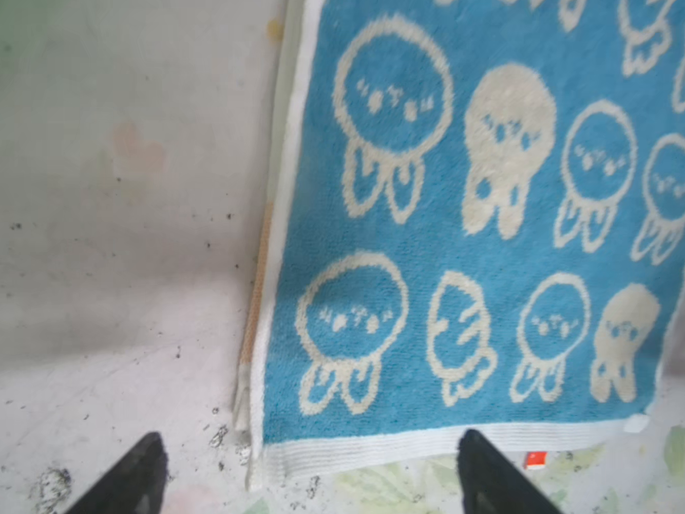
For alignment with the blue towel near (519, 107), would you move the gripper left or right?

Right.

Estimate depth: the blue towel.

14.9 centimeters.

